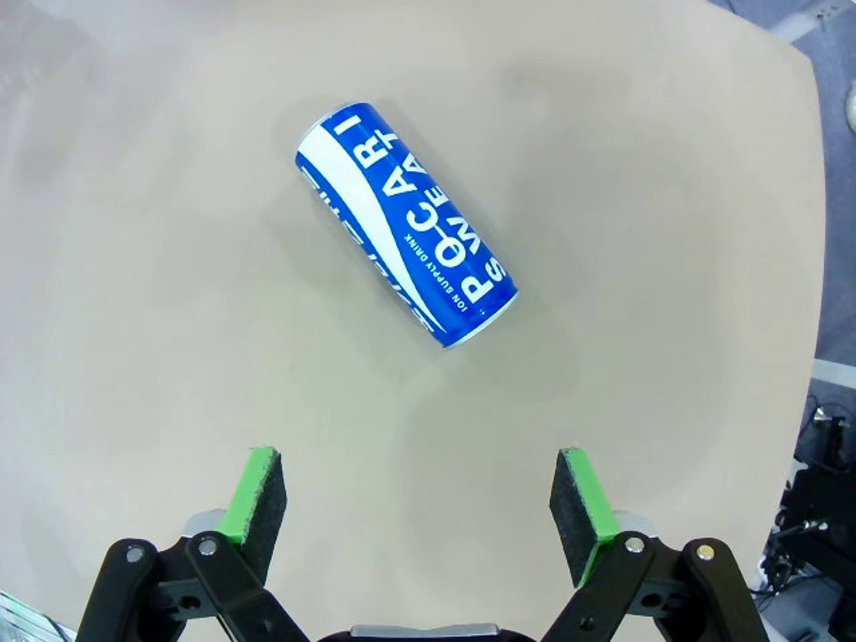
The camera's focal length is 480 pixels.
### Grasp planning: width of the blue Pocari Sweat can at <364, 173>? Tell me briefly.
It measures about 4.9 cm.

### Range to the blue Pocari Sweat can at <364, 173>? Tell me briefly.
It's roughly 22.4 cm from the lens.

